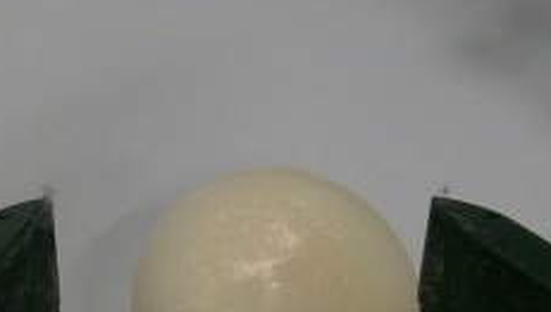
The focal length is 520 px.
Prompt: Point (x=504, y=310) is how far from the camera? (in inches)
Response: Its depth is about 3.2 in.

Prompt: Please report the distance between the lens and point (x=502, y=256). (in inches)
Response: Estimated at 3.3 in.

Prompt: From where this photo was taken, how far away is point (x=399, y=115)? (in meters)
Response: About 0.198 m from the camera.

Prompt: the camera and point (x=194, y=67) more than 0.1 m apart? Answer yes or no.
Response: yes

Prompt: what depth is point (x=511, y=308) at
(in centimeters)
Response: About 8.0 cm from the camera.

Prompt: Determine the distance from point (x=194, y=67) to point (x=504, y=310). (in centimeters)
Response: About 14.3 cm.

